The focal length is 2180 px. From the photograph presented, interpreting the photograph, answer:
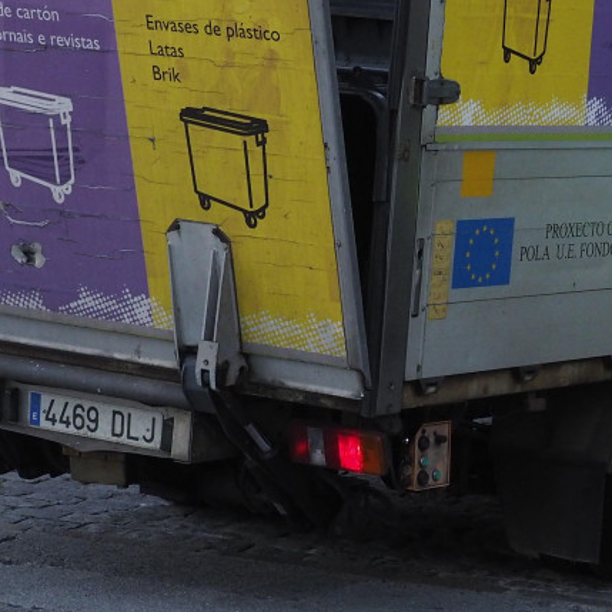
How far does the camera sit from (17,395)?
7.21 meters

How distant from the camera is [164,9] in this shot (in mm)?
6369

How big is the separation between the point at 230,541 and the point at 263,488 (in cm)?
116

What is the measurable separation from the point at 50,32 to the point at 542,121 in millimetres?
1538

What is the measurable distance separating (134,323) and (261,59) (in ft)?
3.40

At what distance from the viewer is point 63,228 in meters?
6.88

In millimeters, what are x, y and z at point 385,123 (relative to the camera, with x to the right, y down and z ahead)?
(236, -539, 6427)

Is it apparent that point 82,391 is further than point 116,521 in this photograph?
No

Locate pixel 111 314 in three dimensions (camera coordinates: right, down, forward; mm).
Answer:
(-605, 26, 6844)

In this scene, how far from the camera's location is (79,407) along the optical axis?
7.03 meters

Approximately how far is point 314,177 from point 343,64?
5.82 feet

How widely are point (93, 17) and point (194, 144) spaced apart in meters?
0.50

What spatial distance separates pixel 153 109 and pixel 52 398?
3.69ft

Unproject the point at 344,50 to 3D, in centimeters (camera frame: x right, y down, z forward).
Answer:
(14, -94, 796)

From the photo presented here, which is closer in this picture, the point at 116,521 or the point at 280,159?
the point at 280,159

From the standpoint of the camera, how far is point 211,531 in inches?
324

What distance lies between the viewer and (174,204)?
6.58 meters

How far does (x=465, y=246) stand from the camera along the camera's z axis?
6.51 meters

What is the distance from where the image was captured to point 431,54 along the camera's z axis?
6.22 m

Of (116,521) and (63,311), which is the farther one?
(116,521)

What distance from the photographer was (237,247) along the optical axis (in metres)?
6.49
